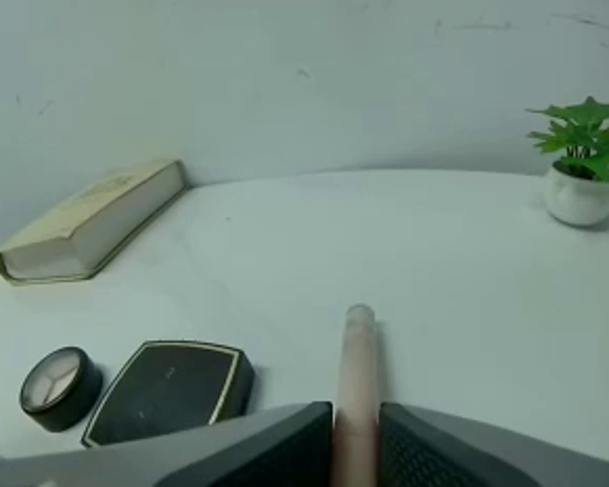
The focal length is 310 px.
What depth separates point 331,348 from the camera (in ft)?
0.537

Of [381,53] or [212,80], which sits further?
[212,80]

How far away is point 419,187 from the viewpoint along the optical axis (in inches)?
12.56

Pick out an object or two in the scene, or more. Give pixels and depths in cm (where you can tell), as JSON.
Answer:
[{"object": "black square compact", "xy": [170, 391], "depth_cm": 13.5}, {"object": "slim pink makeup stick", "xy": [356, 444], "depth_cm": 10.1}, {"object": "small round compact", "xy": [59, 385]}]

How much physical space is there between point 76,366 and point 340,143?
348 mm

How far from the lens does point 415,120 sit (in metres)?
0.353

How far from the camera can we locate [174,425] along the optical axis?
0.120 meters

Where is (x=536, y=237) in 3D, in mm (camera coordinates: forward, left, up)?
(204, -179, 7)

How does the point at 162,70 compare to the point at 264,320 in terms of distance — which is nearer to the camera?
the point at 264,320

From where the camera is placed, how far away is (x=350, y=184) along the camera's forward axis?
1.166ft

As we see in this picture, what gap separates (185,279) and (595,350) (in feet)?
0.923

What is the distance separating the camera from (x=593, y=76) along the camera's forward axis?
10.32 inches

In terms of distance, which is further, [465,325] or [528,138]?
[528,138]

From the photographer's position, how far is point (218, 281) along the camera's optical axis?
0.241 meters

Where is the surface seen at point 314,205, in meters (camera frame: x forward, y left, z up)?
(0.323, -0.010, 0.039)

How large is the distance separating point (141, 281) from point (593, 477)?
30.2 cm

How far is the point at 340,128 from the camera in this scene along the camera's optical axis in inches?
14.93

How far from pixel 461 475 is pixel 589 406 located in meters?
0.093
